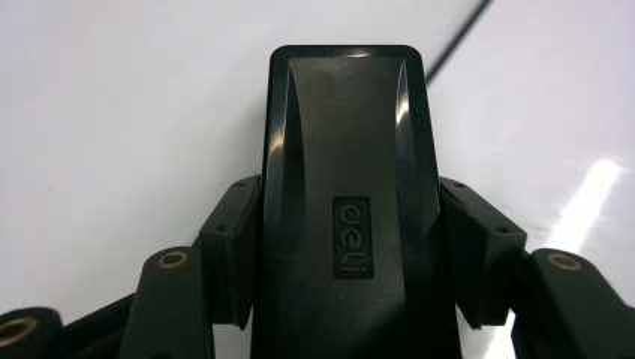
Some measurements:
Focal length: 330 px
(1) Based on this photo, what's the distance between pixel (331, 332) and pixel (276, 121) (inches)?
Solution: approx. 2 inches
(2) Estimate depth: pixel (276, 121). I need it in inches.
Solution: approx. 3 inches
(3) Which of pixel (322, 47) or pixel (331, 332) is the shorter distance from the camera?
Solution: pixel (331, 332)
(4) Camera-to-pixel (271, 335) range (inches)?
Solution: approx. 3 inches
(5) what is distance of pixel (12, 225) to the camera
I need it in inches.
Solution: approx. 5 inches
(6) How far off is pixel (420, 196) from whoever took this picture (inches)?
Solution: approx. 3 inches
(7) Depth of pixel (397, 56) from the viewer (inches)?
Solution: approx. 4 inches
